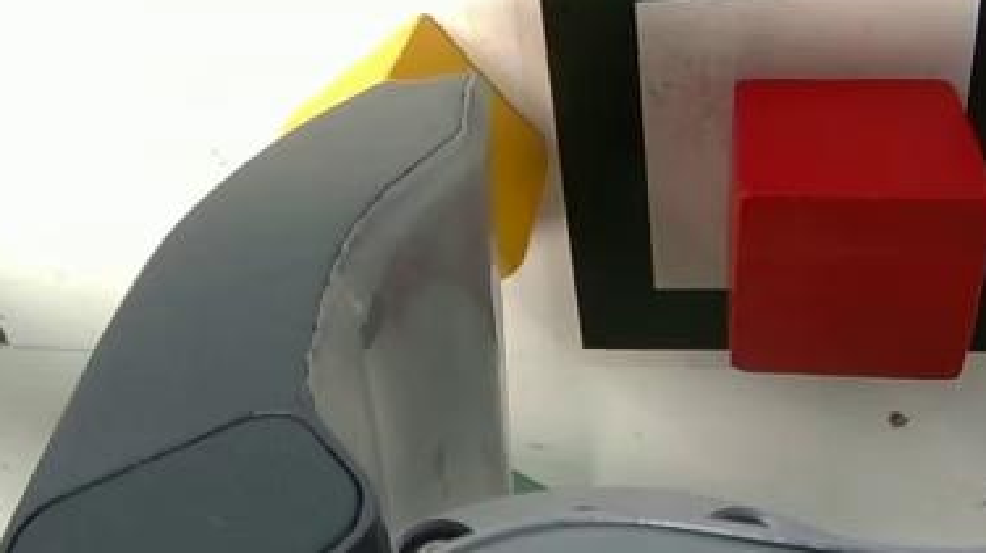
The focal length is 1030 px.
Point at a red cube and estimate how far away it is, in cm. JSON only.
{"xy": [861, 182], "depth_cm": 16.8}
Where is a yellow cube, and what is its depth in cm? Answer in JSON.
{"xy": [418, 51], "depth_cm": 19.7}
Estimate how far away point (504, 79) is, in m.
0.21
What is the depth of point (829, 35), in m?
0.19
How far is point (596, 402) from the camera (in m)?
0.26
